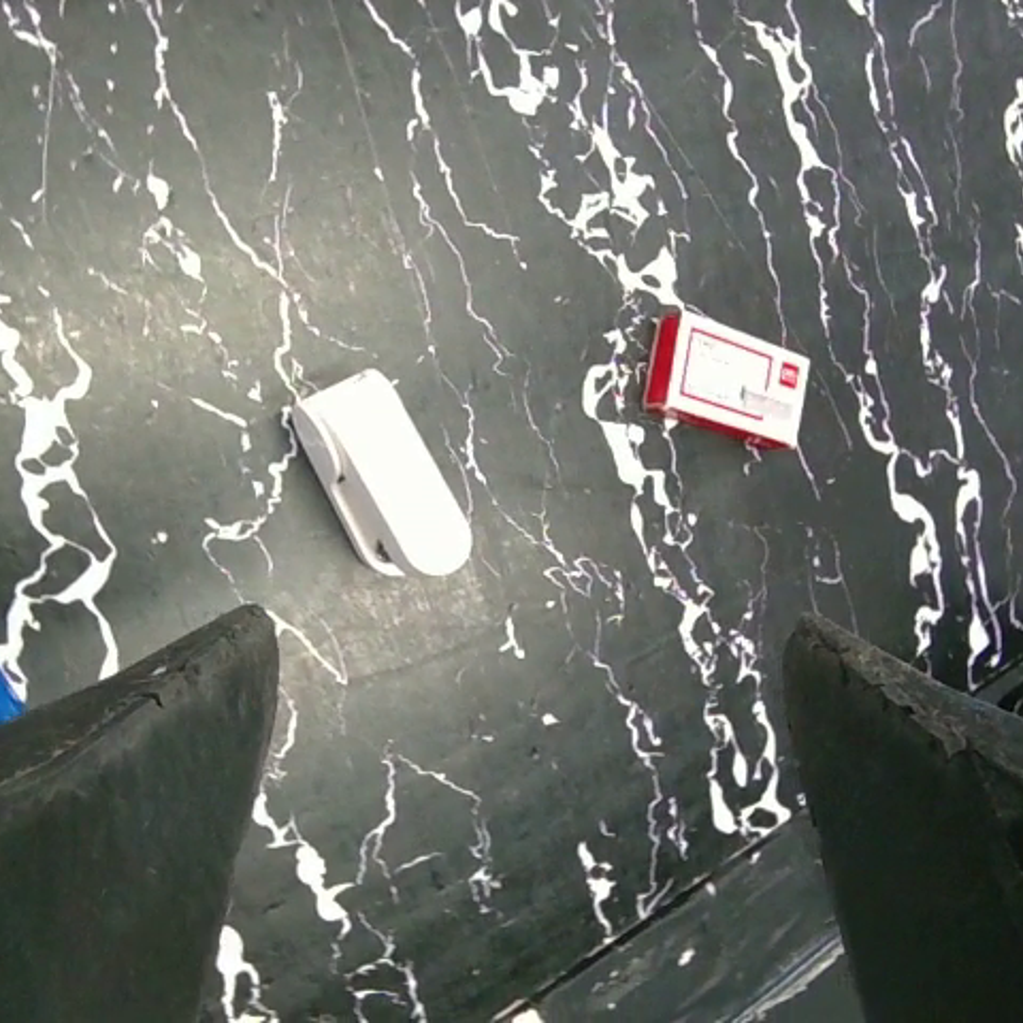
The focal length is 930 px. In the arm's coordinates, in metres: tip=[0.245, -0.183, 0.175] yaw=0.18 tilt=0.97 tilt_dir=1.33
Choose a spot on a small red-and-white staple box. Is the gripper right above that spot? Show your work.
Small red-and-white staple box: at (725, 382)
Going straight down, the gripper lands at: (268, 563)
Offset right in the image ≈ 0.171 m
Offset up in the image ≈ 0.067 m
Image right, in the arm's axes = (cos(yaw), sin(yaw)) = (cos(0.18), sin(0.18)) = (0.984, 0.179)
Image up, in the arm's axes = (-sin(yaw), cos(yaw)) = (-0.179, 0.984)
Move = offset right × image right + offset up × image up = 0.171 × (0.984, 0.179) + 0.067 × (-0.179, 0.984) = (0.156, 0.097) m
Target = tip + move = (0.245, -0.183) + (0.156, 0.097) = (0.401, -0.086) m
Length of the move = √(0.156² + 0.097²) = 0.184 m
Lined up (within 0.02 m)? 0.184 ≥ 0.02, so no
